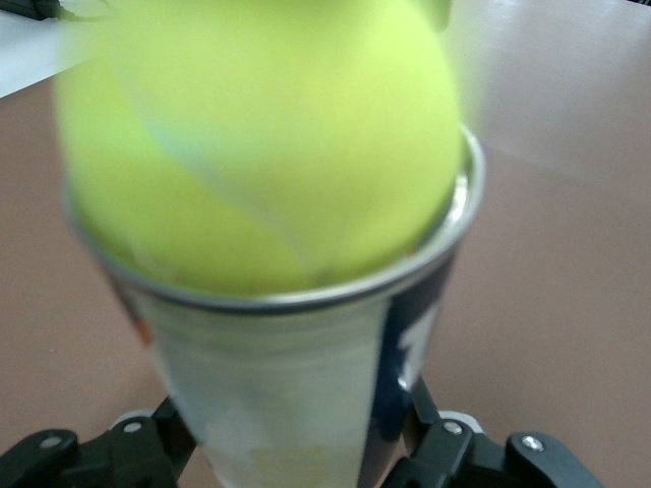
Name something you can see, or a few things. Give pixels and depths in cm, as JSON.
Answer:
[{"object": "yellow tennis ball", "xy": [264, 142], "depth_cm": 13.5}, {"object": "tennis ball can", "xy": [296, 376], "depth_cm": 9.8}]

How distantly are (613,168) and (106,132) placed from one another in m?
0.516

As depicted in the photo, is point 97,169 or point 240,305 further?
point 97,169

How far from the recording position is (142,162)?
0.455 ft

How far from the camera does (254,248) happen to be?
12.9cm

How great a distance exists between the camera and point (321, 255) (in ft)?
0.435

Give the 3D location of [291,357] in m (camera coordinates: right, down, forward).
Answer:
(-0.009, 0.026, 0.095)

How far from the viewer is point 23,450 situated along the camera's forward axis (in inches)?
3.86

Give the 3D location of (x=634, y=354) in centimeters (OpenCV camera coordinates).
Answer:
(23.0, 8.0, 29.4)

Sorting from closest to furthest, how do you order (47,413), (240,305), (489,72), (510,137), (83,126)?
1. (240,305)
2. (83,126)
3. (47,413)
4. (510,137)
5. (489,72)

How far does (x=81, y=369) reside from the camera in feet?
0.812

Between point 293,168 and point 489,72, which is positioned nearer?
point 293,168

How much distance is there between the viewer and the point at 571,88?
576 millimetres

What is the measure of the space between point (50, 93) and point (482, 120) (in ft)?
1.671

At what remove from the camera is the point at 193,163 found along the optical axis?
137 millimetres

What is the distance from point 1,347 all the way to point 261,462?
0.765 feet

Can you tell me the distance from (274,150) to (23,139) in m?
0.383

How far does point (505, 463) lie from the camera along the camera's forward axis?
0.336 feet
